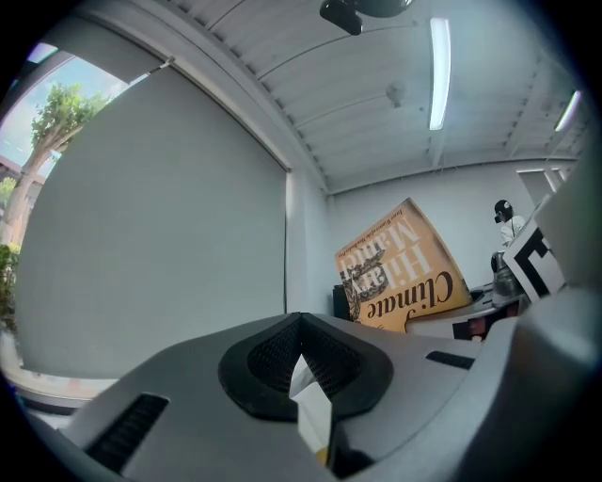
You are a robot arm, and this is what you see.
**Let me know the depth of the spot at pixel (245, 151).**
Close to 45.0 in.

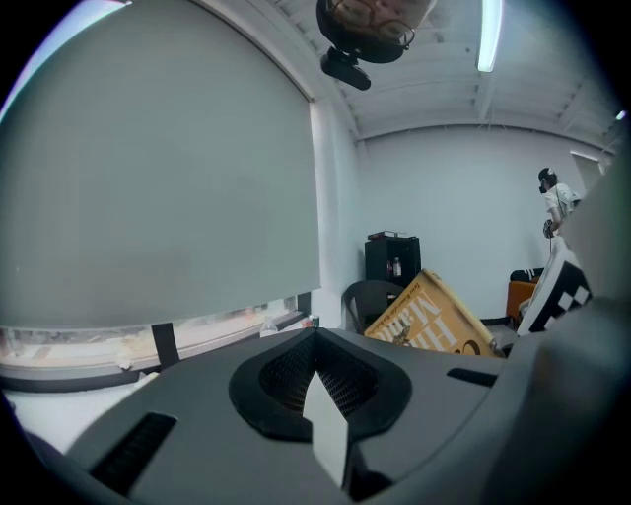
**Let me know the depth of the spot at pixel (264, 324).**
Close to 20.3 in.

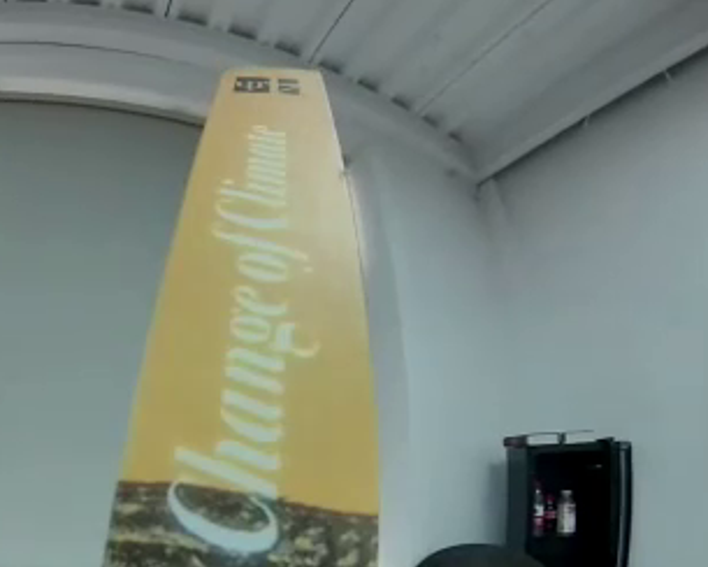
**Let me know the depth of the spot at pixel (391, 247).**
Close to 69.0 in.

